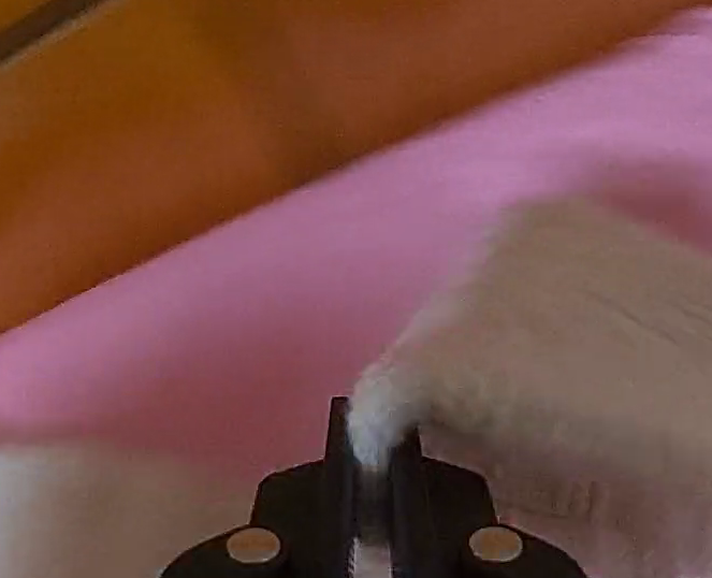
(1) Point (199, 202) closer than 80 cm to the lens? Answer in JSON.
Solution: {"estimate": true}
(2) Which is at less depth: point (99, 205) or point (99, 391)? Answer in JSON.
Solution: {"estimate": "point (99, 391)"}
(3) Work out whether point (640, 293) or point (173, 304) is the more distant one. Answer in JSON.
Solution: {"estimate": "point (173, 304)"}
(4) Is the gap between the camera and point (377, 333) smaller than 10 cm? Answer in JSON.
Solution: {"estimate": false}
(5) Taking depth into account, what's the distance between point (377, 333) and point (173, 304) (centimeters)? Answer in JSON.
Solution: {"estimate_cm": 12.2}
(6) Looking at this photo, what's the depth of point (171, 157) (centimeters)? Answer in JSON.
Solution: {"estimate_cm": 38.0}
